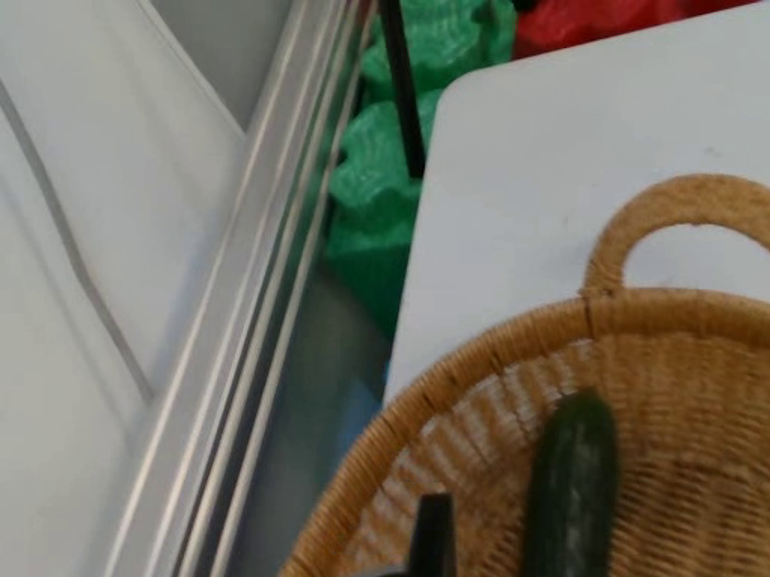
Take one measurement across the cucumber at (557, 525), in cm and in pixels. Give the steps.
Physical span ≈ 3.7 cm
Opposite edges: (525, 523), (612, 529)
Span in the image = √((612 − 525)² + (529 − 523)²) = 87 px
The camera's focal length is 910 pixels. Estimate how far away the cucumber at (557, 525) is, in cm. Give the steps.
Depth = focal length × physical span / span in the image = 910 × 3.7 / 87 = 38.7 cm
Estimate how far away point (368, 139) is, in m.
0.754
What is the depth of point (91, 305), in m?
0.597
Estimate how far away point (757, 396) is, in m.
0.395
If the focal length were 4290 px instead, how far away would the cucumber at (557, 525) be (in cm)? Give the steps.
Depth = focal length × physical span / span in the image = 4290 × 3.7 / 87 = 182.4 cm
